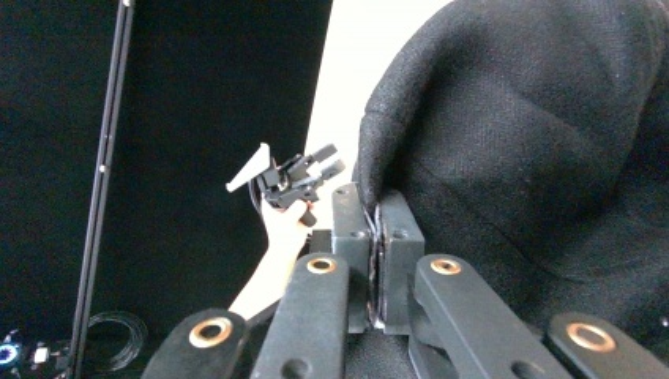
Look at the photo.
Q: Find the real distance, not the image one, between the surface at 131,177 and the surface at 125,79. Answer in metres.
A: About 0.34 metres.
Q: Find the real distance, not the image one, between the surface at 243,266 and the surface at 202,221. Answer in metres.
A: About 0.27 metres.
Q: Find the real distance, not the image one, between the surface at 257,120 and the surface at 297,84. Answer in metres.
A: About 0.23 metres.
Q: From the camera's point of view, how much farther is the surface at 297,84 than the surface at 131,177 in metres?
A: About 0.20 metres.
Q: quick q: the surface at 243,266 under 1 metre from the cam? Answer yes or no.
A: No.
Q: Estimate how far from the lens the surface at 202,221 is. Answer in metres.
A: About 1.37 metres.
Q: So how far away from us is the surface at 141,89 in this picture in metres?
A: About 1.18 metres.
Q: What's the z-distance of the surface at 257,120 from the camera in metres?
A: About 1.38 metres.
